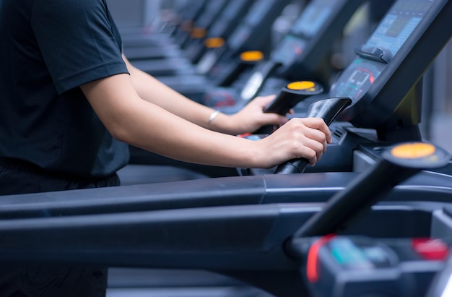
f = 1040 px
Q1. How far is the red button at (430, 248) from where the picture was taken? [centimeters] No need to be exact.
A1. 129 cm.

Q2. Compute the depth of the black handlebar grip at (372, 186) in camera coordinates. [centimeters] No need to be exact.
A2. 138 cm.

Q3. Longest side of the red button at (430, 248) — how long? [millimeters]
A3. 47 mm.

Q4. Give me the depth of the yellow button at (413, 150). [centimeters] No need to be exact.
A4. 130 cm.

